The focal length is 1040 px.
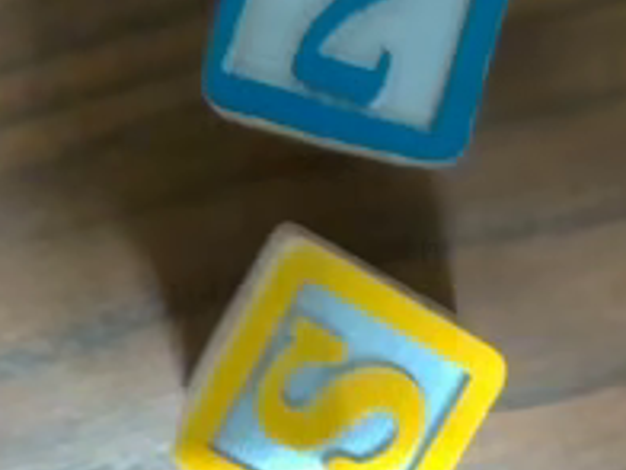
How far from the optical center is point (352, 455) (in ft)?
0.389

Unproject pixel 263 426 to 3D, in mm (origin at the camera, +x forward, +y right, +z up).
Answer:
(118, -6, -22)

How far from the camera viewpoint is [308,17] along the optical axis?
11.5cm

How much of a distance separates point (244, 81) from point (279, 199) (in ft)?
0.110

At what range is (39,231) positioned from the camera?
0.475 ft

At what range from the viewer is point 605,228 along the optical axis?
5.87 inches

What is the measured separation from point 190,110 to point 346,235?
0.090 feet

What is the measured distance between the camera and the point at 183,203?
0.146m

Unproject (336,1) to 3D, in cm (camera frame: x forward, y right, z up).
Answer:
(11.5, 0.3, 2.5)

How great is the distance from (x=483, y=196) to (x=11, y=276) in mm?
67

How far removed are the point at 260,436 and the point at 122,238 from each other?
4.1 centimetres

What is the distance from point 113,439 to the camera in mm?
147

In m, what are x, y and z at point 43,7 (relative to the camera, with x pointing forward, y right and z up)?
(0.143, -0.036, 0.030)

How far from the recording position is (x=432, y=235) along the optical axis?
14.8cm

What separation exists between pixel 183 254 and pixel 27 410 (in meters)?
0.031

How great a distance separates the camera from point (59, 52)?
0.143 m

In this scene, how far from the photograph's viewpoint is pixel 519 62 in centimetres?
14.7
